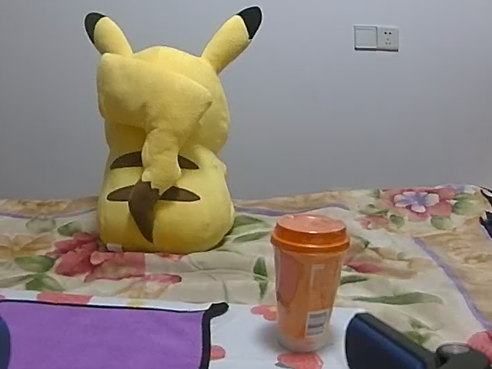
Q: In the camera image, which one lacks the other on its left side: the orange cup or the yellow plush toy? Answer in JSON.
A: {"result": "the yellow plush toy"}
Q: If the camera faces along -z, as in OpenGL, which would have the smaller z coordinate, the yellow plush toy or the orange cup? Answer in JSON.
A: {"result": "the yellow plush toy"}
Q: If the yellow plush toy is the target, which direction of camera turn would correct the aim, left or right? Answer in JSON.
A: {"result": "left"}
